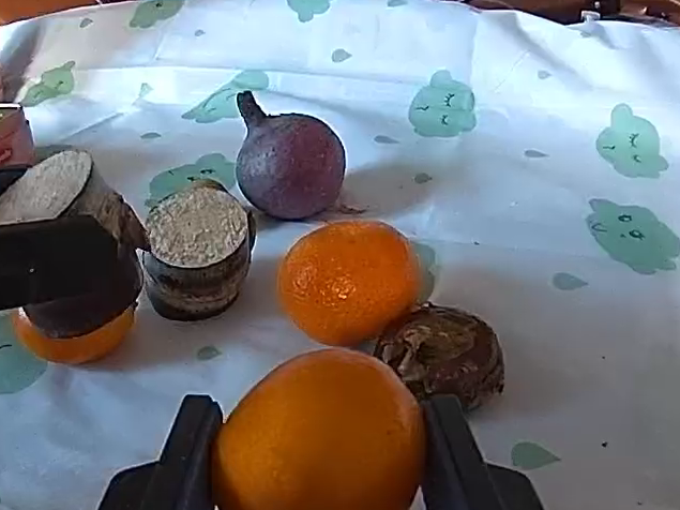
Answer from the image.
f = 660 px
> After exchanging the positions of the orange at x=321, y=451 and the purple fruit at x=292, y=156, would the camera see the purple fruit at x=292, y=156 as the more distant of the two?
1) no 2) yes
1
> Of the statements the orange at x=321, y=451 is nearer or the purple fruit at x=292, y=156 is nearer, regarding closeness to the lens, which one is an error?
1) the purple fruit is nearer 2) the orange is nearer
1
